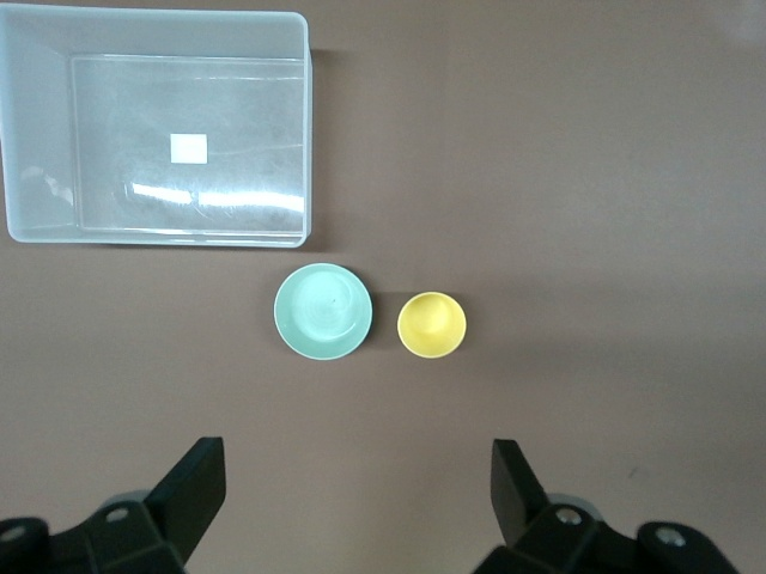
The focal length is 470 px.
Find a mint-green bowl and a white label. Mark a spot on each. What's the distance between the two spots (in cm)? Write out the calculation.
Mint-green bowl: pixel (323, 304), depth ≈ 60.7 cm
White label: pixel (187, 146), depth ≈ 58.0 cm
Offset in the image plane ≈ 26.1 cm
Depth offset = 60.7 - 58.0 = 2.7 cm
Straight-line distance = √(offset in the image plane² + depth offset²) = √(26.1² + 2.7²) = 26.2 cm
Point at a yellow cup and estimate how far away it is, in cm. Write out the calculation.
Position in the image: (432, 319)
Opposite edges: (408, 349), (455, 301)
Size in pixels = √((455 - 408)² + (349 - 301)²) = 67 px
Physical size ≈ 8.1 cm
Depth = focal length × physical size / size in pixels = 470 × 8.1 / 67 = 56.8 cm
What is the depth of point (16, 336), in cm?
60.4
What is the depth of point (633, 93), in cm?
57.9
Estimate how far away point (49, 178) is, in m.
0.560
